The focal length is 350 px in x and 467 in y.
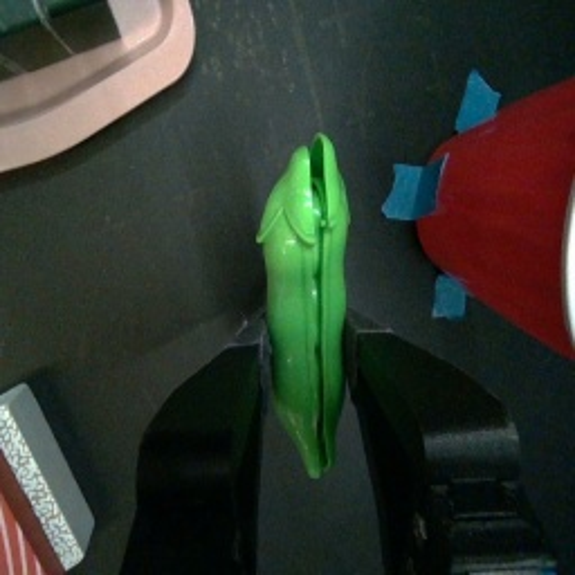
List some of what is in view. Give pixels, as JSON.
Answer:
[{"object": "green peas", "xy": [306, 288]}]

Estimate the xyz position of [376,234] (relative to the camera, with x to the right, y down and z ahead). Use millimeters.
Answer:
(50, -22, 203)

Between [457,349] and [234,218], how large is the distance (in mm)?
151

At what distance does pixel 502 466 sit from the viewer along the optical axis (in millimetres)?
71

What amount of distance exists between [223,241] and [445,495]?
142mm

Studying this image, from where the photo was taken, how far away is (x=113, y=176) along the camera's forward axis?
6.73 inches

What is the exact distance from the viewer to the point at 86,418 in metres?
0.179

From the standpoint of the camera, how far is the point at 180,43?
0.160m

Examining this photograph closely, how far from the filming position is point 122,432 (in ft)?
0.604

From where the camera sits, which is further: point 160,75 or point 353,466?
point 353,466

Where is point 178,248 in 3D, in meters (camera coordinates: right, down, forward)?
(-0.057, -0.014, 0.181)

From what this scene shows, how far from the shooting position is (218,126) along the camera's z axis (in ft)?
0.589

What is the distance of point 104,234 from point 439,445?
16.4cm

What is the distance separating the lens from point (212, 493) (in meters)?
0.070

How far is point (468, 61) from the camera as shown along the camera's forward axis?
0.669 ft

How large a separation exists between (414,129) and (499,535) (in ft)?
0.568
